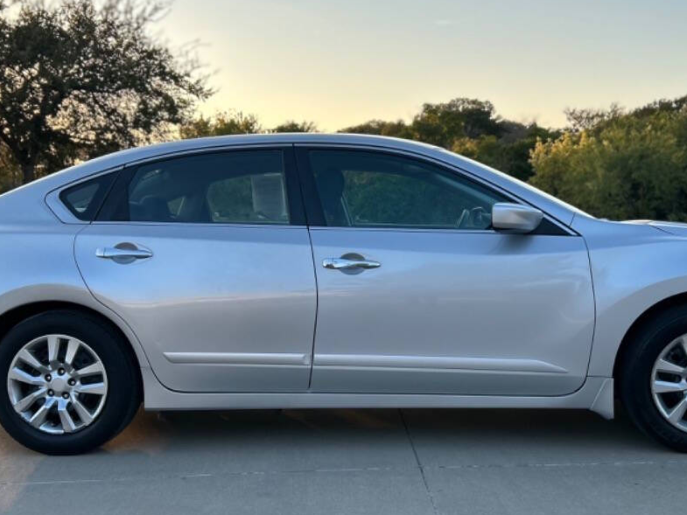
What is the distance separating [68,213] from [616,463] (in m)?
3.14

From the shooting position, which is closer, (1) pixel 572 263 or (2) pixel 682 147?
(1) pixel 572 263

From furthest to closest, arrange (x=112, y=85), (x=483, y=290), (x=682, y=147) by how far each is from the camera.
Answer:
(x=682, y=147) → (x=112, y=85) → (x=483, y=290)

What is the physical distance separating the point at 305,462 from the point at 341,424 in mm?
772

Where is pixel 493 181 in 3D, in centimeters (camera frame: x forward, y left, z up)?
(477, -80, 41)

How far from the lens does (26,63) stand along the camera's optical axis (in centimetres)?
2084

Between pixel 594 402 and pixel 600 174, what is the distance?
41864 millimetres

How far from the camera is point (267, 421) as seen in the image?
17.9ft

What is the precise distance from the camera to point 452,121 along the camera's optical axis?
54.9 meters

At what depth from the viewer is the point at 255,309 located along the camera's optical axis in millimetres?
4575

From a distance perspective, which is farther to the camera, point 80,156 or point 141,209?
point 80,156

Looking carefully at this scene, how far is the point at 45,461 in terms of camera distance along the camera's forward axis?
4701 mm

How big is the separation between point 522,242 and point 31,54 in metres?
18.7

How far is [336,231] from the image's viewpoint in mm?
4675

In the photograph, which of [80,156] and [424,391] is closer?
[424,391]

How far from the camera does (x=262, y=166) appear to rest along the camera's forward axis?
16.1 feet

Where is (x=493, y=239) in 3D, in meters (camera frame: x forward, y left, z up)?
(4.63, -0.77, 0.09)

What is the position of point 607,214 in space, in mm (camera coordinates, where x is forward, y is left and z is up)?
(43625, -12916, 2094)

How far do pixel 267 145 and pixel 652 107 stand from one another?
6588cm

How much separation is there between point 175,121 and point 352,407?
18.4m

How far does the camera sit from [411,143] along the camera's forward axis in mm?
4887

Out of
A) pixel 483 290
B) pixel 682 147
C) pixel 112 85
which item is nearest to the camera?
pixel 483 290

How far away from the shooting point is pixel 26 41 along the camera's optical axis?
2106 cm
